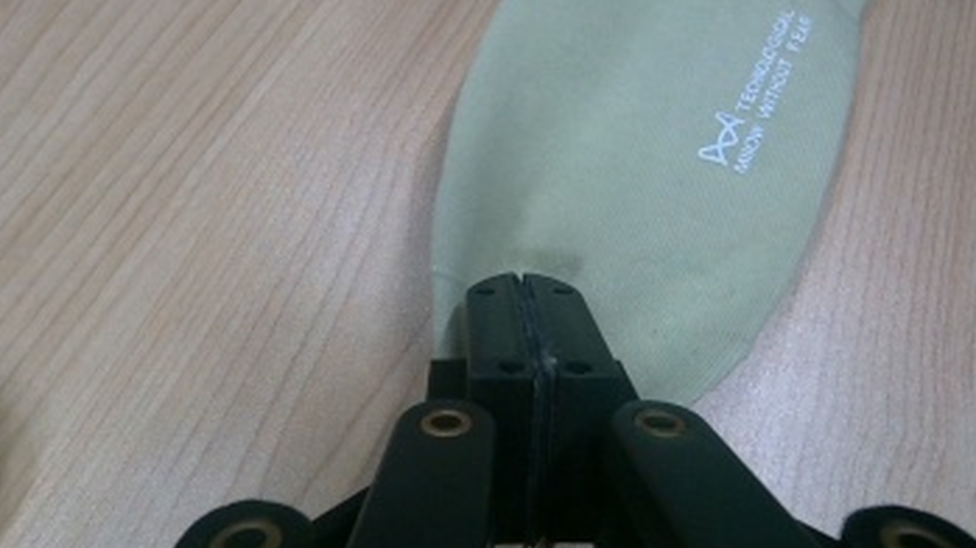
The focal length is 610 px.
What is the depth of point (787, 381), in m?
0.109
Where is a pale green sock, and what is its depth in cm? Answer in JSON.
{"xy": [652, 113], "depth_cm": 11.0}
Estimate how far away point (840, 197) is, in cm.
12.5
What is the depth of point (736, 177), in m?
0.104
